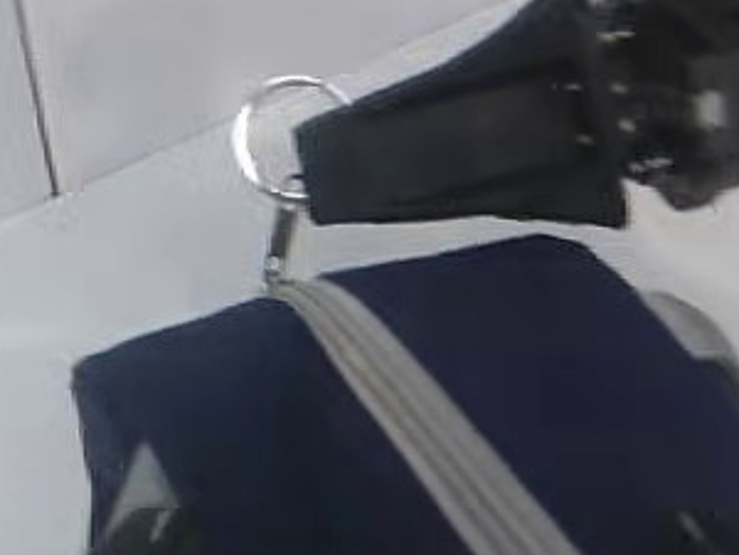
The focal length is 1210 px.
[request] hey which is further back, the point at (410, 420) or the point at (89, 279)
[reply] the point at (89, 279)
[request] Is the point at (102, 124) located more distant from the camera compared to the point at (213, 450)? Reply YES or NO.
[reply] YES
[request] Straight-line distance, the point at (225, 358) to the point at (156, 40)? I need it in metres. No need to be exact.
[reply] 0.32 metres
